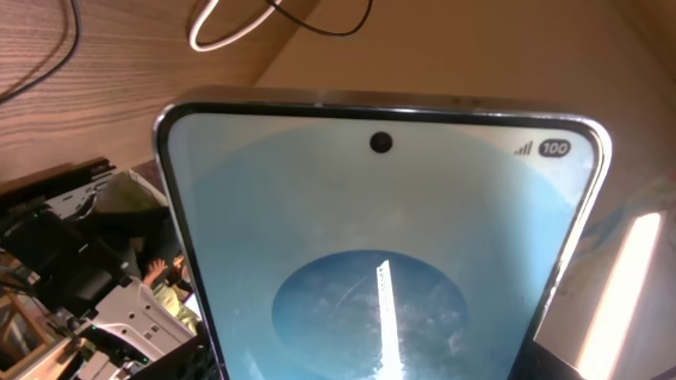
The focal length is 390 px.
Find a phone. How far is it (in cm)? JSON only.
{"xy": [380, 210], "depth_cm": 7.0}
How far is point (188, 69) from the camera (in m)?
0.562
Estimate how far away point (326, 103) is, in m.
0.062
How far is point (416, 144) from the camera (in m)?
0.064
